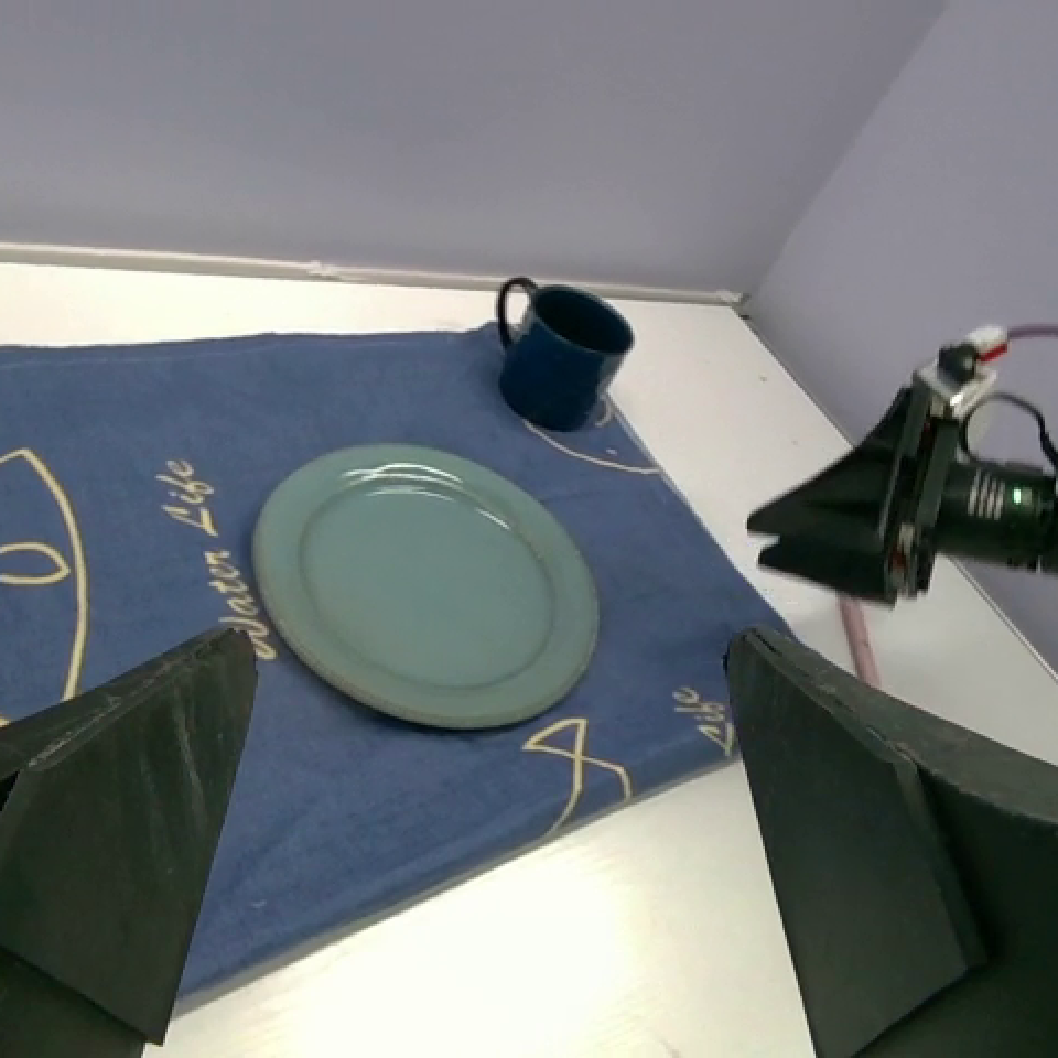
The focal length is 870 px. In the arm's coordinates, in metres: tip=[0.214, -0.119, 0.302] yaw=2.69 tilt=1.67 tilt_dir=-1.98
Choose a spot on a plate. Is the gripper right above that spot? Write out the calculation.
Plate: at (426, 578)
Where the gripper would land: (252, 1057)
Error right in the picture ≈ 0.048 m
Error up in the picture ≈ 0.272 m
Picture right, in the arm's axes = (cos(yaw), sin(yaw)) = (cos(2.69), sin(2.69)) = (-0.900, 0.436)
Picture up, in the arm's axes = (-sin(yaw), cos(yaw)) = (-0.436, -0.900)
Move = error right × picture right + error up × picture up = 0.048 × (-0.900, 0.436) + 0.272 × (-0.436, -0.900) = (-0.162, -0.224) m
Goal = tip + move = (0.214, -0.119) + (-0.162, -0.224) = (0.052, -0.343) m
Distance to move = √((-0.162)² + (-0.224)²) = 0.276 m
Lined up (within 0.02 m)? 0.276 ≥ 0.02, so no
